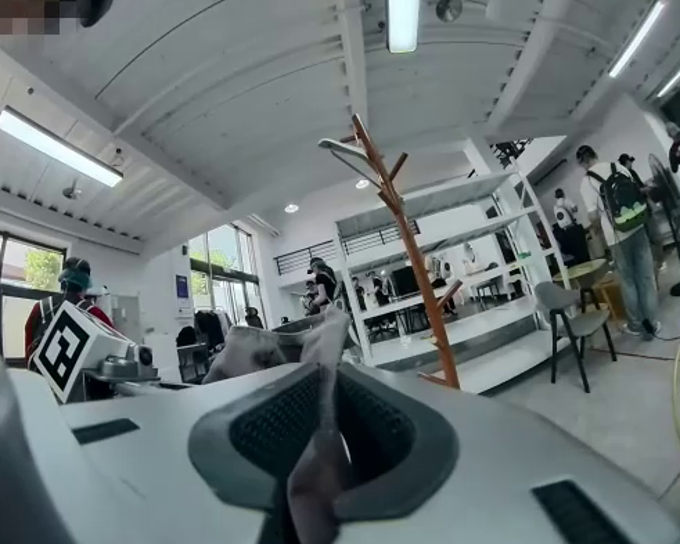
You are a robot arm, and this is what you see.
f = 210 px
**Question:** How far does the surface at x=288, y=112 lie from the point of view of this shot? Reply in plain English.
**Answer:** Measured from the camera, the surface at x=288, y=112 is 1.64 metres away.

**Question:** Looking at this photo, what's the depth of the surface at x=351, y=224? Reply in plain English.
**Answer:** Measured from the camera, the surface at x=351, y=224 is 2.01 metres away.

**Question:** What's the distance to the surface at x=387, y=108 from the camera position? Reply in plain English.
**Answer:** Looking through the camera, the surface at x=387, y=108 is about 1.86 metres away.

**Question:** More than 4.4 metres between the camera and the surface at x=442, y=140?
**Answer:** No.

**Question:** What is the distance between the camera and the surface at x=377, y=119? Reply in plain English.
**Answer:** The surface at x=377, y=119 lies at roughly 1.99 metres from the camera.

